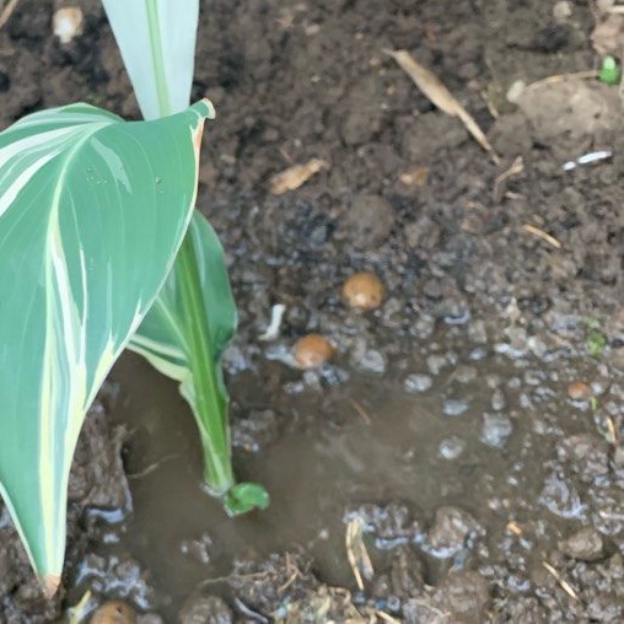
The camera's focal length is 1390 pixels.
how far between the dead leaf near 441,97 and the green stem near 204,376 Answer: It comes to 24.3 cm.
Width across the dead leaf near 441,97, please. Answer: Looks like 1.1 cm.
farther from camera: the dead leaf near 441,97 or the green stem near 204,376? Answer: That would be the dead leaf.
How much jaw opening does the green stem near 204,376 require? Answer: Approximately 1.2 cm.
